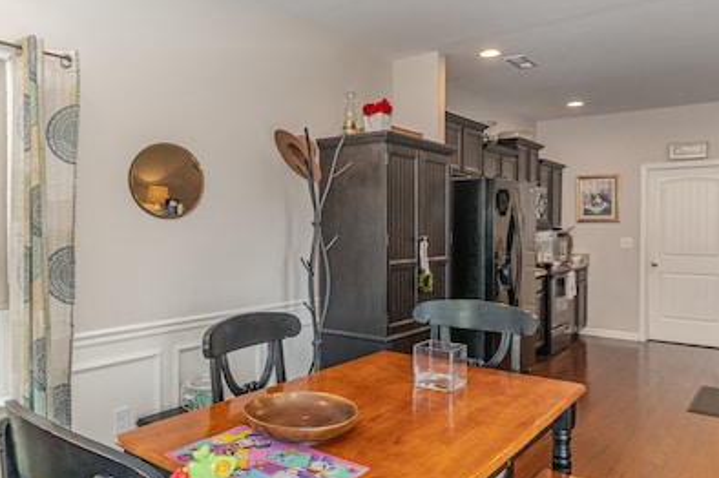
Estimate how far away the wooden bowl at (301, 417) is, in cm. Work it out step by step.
Opposite edges: (243, 413), (356, 419)
Actual size ≈ 33.6 cm
Size in the image = √((356 − 243)² + (419 − 413)²) = 113 px
Focal length ≈ 580 px
Depth = focal length × actual size ÷ size in the image = 580 × 33.6 ÷ 113 = 172.5 cm
